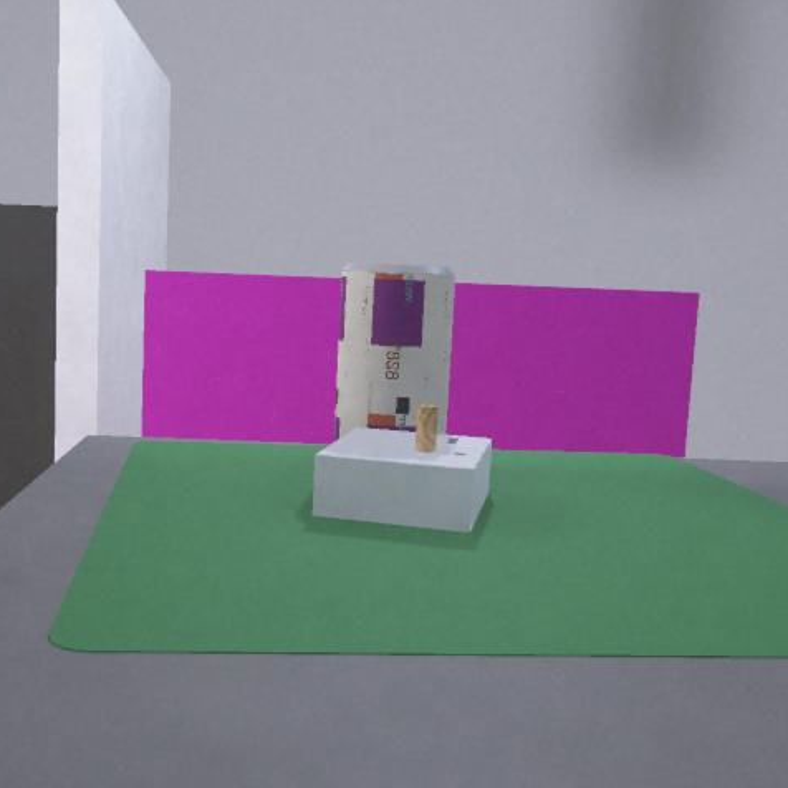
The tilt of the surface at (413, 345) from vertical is 0 deg.
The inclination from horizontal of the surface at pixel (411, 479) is 90 deg.
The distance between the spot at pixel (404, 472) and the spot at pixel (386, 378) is 11 centimetres.
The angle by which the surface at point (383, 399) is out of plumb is 0 deg.
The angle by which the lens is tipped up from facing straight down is 83 deg.
